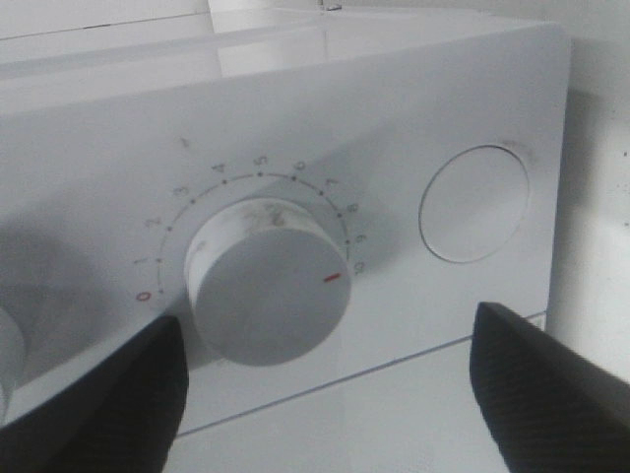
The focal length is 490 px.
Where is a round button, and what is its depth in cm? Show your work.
Pixel: (473, 206)
Edges: (446, 259), (501, 149)
Size in pixels = √((501 − 446)² + (259 − 149)²) = 123 px
Real size ≈ 3.3 cm
Depth = focal length × real size ÷ size in pixels = 490 × 3.3 ÷ 123 = 13.1 cm
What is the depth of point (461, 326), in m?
0.148
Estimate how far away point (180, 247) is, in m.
0.110
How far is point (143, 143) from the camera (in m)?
0.101
